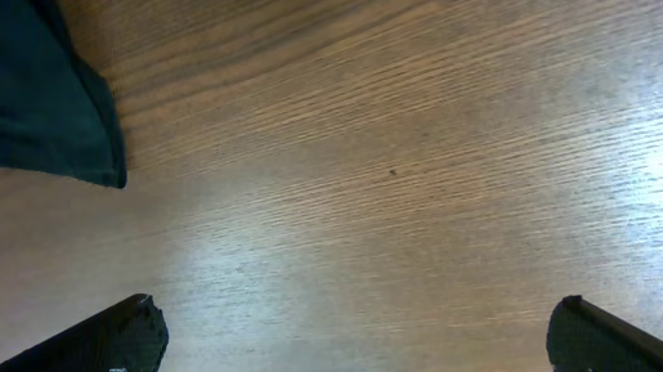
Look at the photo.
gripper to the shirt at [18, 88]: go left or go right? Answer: left
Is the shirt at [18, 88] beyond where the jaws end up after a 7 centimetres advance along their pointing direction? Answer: yes
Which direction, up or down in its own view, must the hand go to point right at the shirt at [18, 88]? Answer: up
